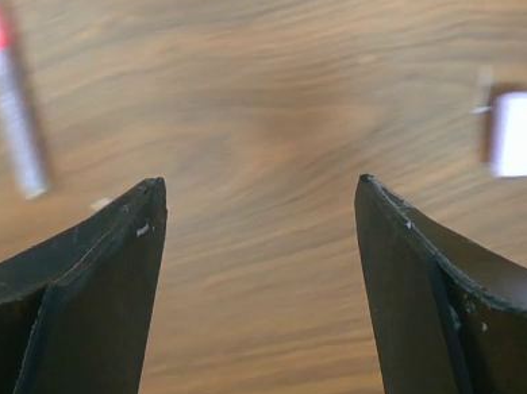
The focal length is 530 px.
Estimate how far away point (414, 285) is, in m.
0.090
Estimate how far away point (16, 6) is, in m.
0.276
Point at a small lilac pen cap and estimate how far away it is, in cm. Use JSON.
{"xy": [520, 112], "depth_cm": 25.2}
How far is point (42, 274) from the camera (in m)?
0.082
